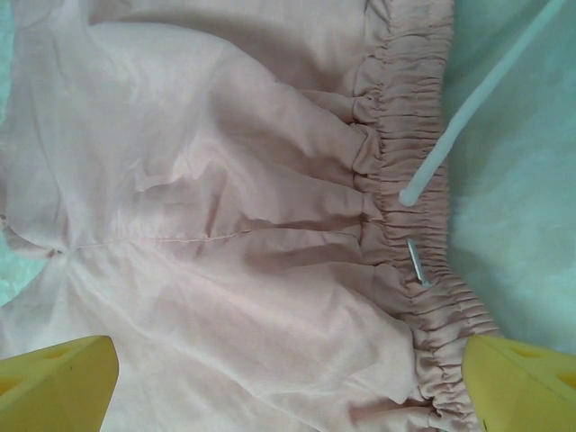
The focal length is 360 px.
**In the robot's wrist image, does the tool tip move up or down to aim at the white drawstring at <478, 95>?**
up

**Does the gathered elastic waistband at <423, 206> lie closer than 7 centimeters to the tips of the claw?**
no

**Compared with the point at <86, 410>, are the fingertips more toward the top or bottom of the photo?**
top

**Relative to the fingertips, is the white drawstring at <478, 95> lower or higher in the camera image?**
higher

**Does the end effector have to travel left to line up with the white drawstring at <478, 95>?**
no

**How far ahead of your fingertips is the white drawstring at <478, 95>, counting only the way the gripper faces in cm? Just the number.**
10.7

